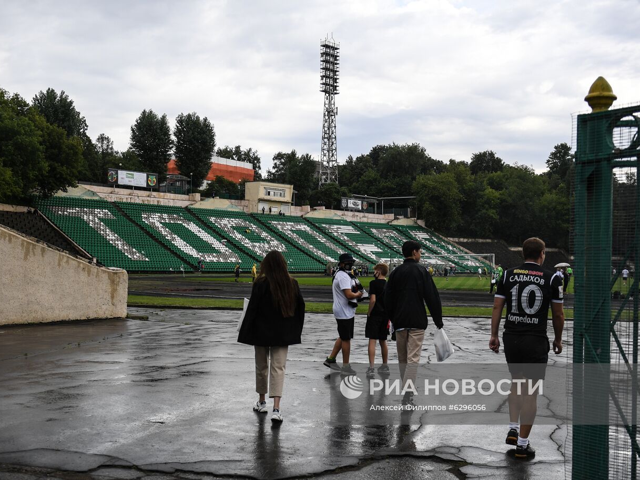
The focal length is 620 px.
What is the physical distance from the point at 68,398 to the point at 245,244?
52.7 m

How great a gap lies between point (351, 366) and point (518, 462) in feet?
15.7

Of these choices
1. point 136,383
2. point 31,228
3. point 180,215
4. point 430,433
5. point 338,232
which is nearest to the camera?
point 430,433

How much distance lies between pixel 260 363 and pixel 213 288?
2678 centimetres

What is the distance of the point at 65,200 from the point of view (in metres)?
53.4

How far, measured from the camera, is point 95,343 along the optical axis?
40.3 feet

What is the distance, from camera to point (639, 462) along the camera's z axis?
4.07 m

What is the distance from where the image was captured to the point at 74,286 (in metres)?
16.3

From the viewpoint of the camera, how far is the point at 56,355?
1054 cm

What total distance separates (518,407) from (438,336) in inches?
65.2

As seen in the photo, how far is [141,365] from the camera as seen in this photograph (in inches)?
383

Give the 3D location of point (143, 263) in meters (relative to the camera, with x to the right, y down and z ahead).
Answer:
(-13.81, 1.85, 48.86)

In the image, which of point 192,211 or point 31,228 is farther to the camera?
point 192,211

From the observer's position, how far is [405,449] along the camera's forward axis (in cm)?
558

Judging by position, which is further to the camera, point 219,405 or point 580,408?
point 219,405

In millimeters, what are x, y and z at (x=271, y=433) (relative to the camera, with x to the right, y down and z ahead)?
(-474, 1877, 6040)

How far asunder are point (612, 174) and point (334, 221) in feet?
239

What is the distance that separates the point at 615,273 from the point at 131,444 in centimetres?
426

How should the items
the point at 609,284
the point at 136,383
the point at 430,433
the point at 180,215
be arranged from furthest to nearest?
the point at 180,215, the point at 136,383, the point at 430,433, the point at 609,284

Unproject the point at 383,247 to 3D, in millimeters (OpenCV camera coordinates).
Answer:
(7405, 860, 72263)

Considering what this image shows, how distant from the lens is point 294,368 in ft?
31.9

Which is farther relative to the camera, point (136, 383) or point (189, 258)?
point (189, 258)

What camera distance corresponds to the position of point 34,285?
604 inches
